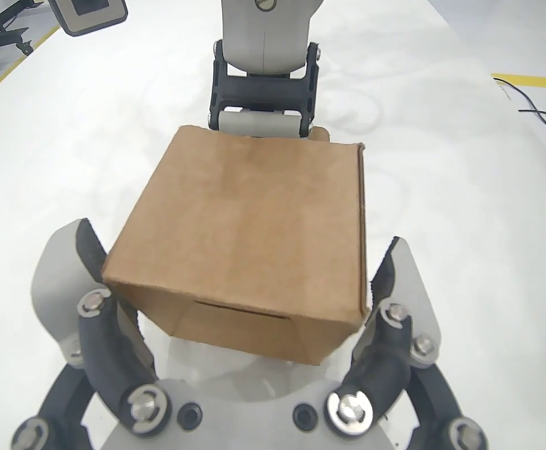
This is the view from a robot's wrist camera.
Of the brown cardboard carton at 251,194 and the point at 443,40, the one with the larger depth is the point at 443,40.
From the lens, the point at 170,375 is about 13.6 centimeters away.
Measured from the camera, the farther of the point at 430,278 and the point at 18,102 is the point at 18,102.
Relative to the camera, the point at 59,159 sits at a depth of 22.2 centimeters.
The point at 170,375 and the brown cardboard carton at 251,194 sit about 10.6 centimeters from each other.
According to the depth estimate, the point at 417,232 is 19.0 centimeters from the camera.
